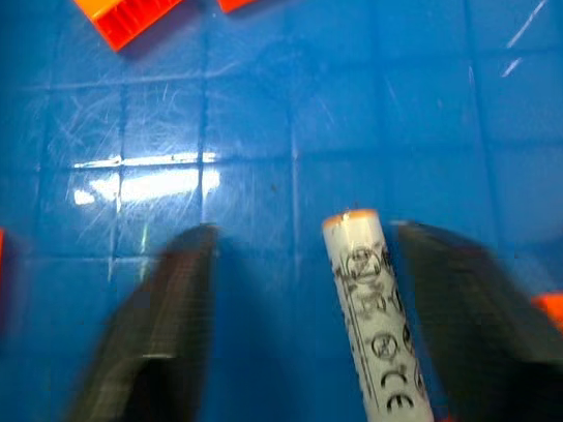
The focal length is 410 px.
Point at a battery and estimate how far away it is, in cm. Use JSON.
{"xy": [397, 408], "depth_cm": 8.7}
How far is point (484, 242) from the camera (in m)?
0.107
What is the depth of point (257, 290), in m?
0.109
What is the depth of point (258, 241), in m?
0.112
